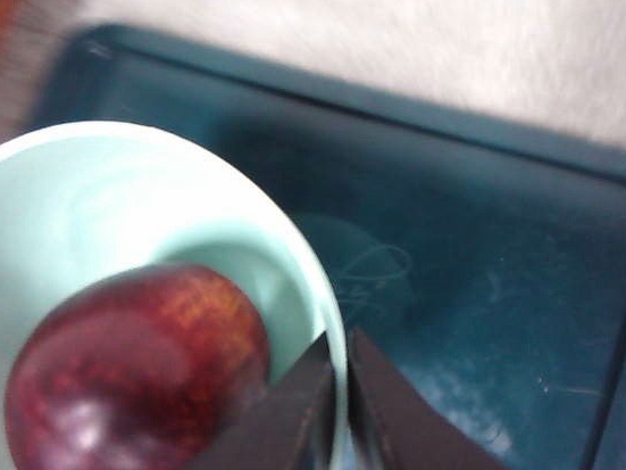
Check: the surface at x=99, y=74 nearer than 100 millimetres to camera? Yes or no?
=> No.
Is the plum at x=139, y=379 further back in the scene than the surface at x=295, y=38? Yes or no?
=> No.
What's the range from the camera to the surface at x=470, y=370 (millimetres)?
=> That's 181 millimetres.
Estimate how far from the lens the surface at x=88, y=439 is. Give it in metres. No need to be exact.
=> That's 0.11 metres.
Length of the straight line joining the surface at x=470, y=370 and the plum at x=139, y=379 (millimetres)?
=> They're about 117 millimetres apart.
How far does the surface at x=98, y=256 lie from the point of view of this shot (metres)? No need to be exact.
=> Somewhere near 0.16 metres.
